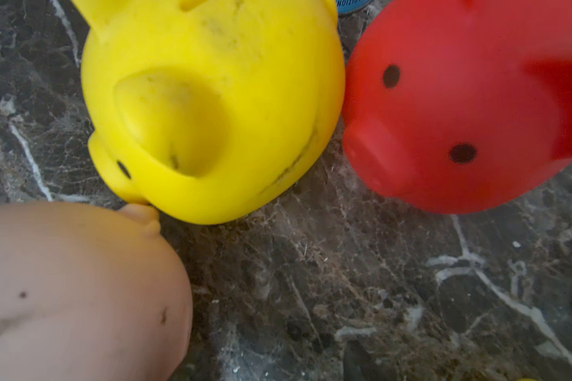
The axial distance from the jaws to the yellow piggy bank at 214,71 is 2.8 centimetres.
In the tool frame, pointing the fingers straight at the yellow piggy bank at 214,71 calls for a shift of 1.9 centimetres to the left and 8.6 centimetres up.
